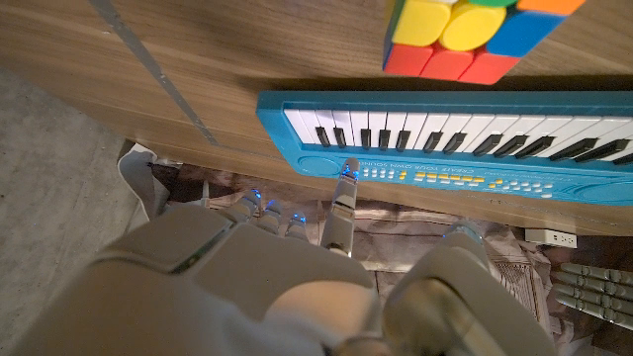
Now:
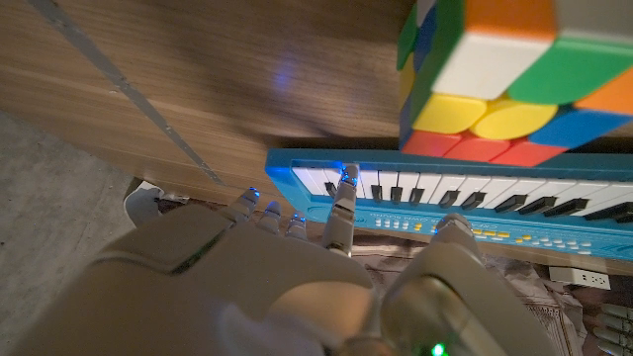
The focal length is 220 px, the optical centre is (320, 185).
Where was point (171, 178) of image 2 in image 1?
[164, 139]
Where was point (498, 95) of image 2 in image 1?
[459, 0]
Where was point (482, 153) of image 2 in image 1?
[452, 69]
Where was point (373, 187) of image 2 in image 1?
[362, 131]
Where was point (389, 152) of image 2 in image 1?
[376, 93]
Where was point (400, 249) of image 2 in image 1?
[389, 213]
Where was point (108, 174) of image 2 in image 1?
[99, 134]
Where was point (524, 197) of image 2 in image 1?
[500, 137]
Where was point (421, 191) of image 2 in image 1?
[408, 133]
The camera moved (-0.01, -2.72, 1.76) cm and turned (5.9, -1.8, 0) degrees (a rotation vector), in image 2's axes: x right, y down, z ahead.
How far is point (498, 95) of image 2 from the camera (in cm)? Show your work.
Match in image 1: (459, 0)
Lens distortion: small, but non-square pixels can throw off triangulation
Depth ~ 6.2 cm
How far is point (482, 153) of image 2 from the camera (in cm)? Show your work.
Match in image 1: (452, 69)
Lens distortion: small, but non-square pixels can throw off triangulation
Depth ~ 8.7 cm
